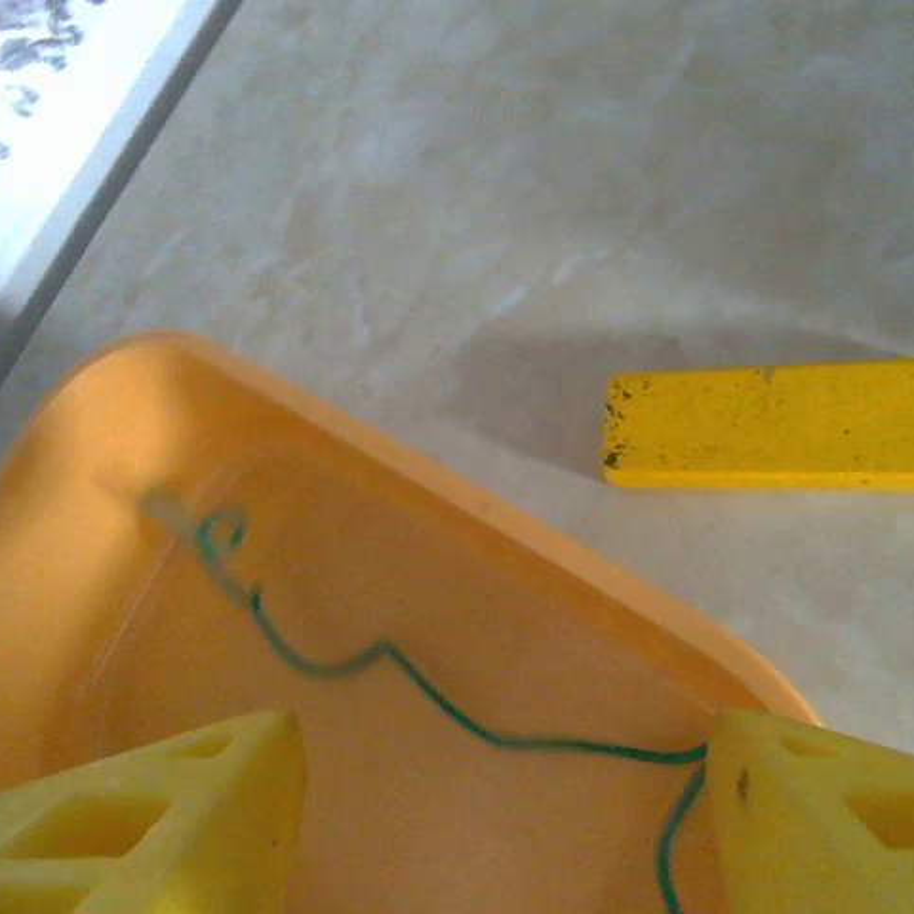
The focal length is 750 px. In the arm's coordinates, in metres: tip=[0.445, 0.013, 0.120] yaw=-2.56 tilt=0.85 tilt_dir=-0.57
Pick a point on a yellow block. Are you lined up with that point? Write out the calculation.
Yellow block: at (905, 423)
Spot straight below the gripper: (682, 724)
Error right in the picture ≈ 0.059 m
Error up in the picture ≈ 0.066 m
Picture right, in the arm's axes = (cos(yaw), sin(yaw)) = (cos(-2.56), sin(-2.56)) = (-0.836, -0.549)
Picture up, in the arm's axes = (-sin(yaw), cos(yaw)) = (0.549, -0.836)
Move = error right × picture right + error up × picture up = 0.059 × (-0.836, -0.549) + 0.066 × (0.549, -0.836) = (-0.013, -0.088) m
New position = tip + move = (0.445, 0.013) + (-0.013, -0.088) = (0.432, -0.075) m
Distance to move = √((-0.013)² + (-0.088)²) = 0.089 m
Lined up (within 0.02 m)? 0.089 ≥ 0.02, so no
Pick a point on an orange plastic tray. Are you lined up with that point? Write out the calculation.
Orange plastic tray: at (71, 638)
Spot straight below the gripper: (682, 724)
Error right in the picture ≈ -0.195 m
Error up in the picture ≈ 0.026 m
Picture right, in the arm's axes = (cos(yaw), sin(yaw)) = (cos(-2.56), sin(-2.56)) = (-0.836, -0.549)
Picture up, in the arm's axes = (-sin(yaw), cos(yaw)) = (0.549, -0.836)
Move = error right × picture right + error up × picture up = -0.195 × (-0.836, -0.549) + 0.026 × (0.549, -0.836) = (0.177, 0.085) m
New position = tip + move = (0.445, 0.013) + (0.177, 0.085) = (0.622, 0.098) m
Distance to move = √(0.177² + 0.085²) = 0.196 m
Lined up (within 0.02 m)? 0.196 ≥ 0.02, so no
